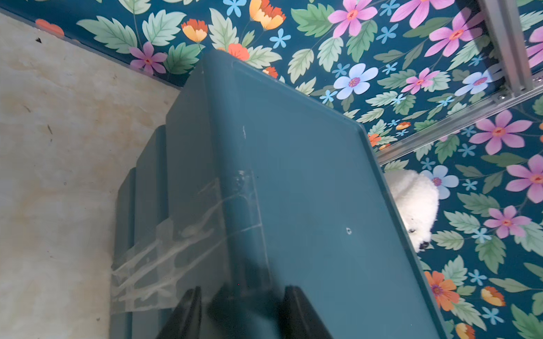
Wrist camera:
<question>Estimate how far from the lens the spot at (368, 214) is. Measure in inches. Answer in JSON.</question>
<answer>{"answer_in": 7.6}</answer>
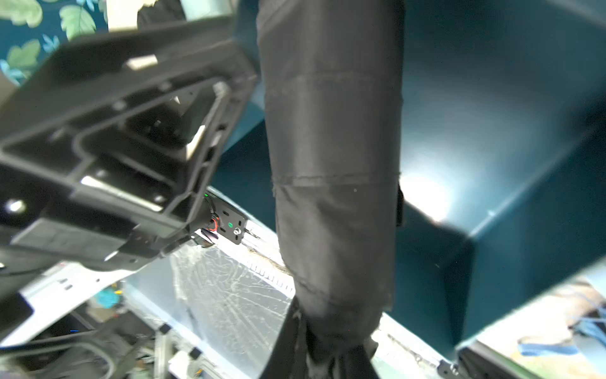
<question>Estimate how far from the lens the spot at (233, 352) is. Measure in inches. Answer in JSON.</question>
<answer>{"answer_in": 22.4}</answer>
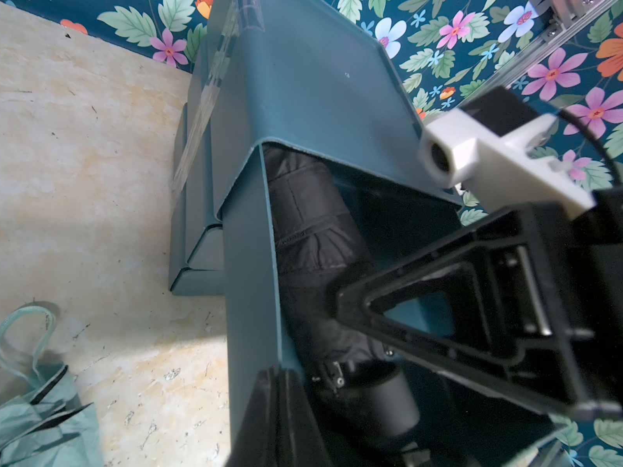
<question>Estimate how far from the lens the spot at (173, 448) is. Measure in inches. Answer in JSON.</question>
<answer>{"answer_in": 8.5}</answer>
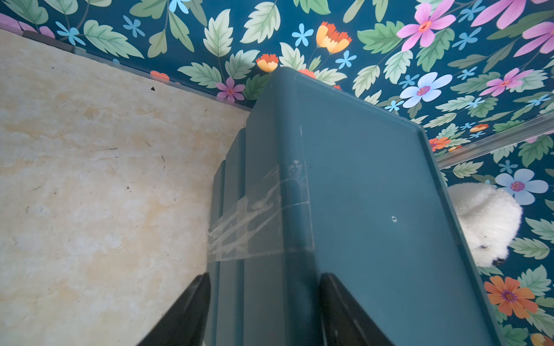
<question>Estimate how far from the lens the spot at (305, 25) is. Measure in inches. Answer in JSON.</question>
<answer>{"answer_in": 11.8}</answer>
